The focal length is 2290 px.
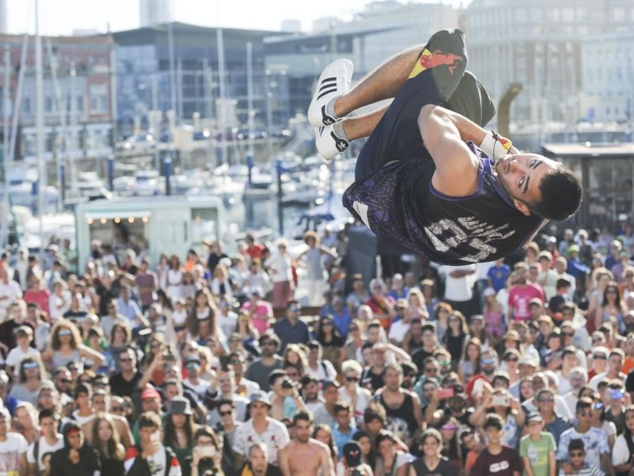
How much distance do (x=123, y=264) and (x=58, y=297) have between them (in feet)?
34.6

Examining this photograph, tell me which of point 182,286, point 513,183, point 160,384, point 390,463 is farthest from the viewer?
point 182,286

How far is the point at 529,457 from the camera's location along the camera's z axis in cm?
1665

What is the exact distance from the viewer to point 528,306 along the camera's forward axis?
2353 cm

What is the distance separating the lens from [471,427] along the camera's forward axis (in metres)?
17.9

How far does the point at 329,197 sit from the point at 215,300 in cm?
4886

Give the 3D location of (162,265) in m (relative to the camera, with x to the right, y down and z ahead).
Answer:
(-2.11, 0.37, 31.17)

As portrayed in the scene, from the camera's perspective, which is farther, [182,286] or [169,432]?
[182,286]

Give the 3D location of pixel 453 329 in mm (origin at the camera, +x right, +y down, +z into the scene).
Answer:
(1319, 884, 22143)

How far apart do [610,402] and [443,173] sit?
34.0ft

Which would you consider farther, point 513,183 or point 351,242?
point 351,242

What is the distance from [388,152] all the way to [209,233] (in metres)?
34.7

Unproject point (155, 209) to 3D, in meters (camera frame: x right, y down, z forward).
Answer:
(-2.96, -0.52, 41.86)

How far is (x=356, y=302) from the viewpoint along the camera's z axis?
2611 centimetres

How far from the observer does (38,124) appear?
45.5 m

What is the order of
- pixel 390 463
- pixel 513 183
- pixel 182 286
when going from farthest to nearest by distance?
pixel 182 286 > pixel 390 463 > pixel 513 183

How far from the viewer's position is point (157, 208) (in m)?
41.9

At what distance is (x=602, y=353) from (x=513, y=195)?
11754 millimetres

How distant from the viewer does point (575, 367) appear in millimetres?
18740

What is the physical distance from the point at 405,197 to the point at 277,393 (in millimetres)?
9847

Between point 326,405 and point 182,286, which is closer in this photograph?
point 326,405

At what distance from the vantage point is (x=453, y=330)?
22157 mm

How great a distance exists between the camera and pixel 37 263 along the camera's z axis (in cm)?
3044
